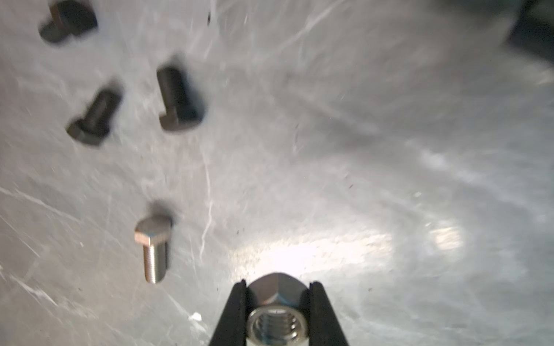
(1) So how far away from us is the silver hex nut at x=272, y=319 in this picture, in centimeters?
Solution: 9.6 centimeters
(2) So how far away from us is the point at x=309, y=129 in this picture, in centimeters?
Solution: 15.8 centimeters
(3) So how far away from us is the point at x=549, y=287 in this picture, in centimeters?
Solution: 14.2 centimeters
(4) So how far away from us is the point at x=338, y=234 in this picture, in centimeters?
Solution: 16.9 centimeters
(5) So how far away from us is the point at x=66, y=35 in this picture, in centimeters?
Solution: 17.4 centimeters
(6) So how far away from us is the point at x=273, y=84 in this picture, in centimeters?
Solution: 15.7 centimeters
